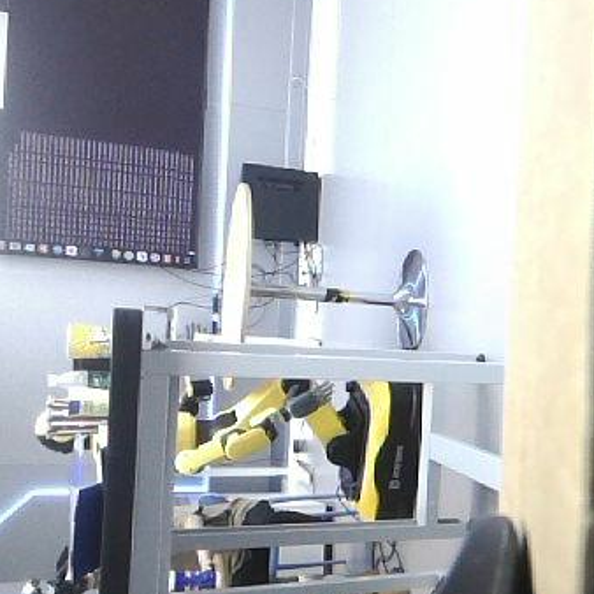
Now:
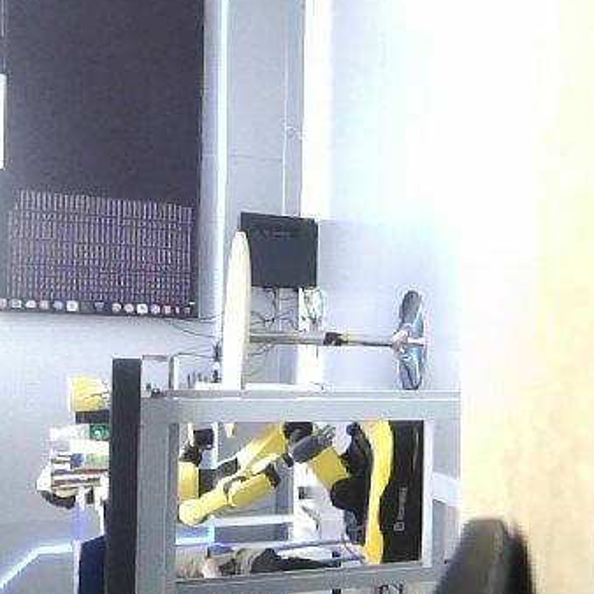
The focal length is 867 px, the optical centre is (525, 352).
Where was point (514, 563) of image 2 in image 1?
on the gripper
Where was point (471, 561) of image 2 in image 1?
on the gripper
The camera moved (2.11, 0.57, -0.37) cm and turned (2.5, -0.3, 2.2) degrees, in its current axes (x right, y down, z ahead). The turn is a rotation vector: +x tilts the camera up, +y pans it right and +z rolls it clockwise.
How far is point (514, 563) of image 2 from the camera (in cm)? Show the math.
In image 1: it moves with the camera, so can't triangulate
Estimated depth: about 10.2 cm
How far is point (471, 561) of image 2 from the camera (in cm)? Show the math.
In image 1: it moves with the camera, so can't triangulate
Estimated depth: about 10.1 cm
